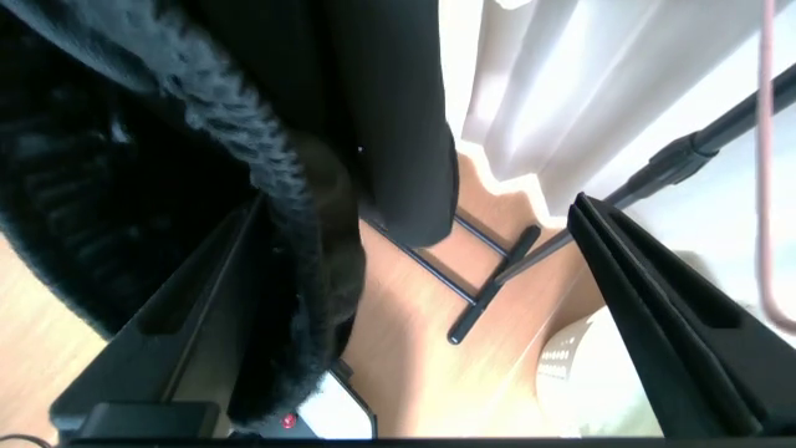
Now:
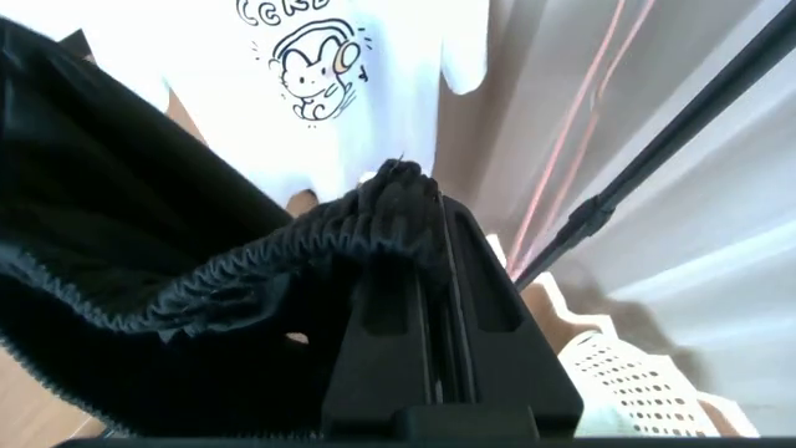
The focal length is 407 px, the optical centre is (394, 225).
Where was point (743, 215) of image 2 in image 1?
out of view
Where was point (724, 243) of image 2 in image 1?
out of view
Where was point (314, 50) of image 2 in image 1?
out of view
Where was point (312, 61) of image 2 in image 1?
out of view
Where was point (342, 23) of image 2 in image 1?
out of view
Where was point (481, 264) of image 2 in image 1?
on the gripper
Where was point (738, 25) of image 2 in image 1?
out of view
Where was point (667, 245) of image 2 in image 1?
[743, 190]
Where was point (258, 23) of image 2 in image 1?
out of view
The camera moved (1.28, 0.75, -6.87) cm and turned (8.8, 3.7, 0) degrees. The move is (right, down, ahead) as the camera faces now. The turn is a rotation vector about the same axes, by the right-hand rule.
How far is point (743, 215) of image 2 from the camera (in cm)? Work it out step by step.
Same point in image 1: out of view, so can't triangulate
Depth by eye: about 61.3 cm
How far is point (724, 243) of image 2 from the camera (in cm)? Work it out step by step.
Same point in image 1: out of view, so can't triangulate
Depth by eye: about 65.8 cm
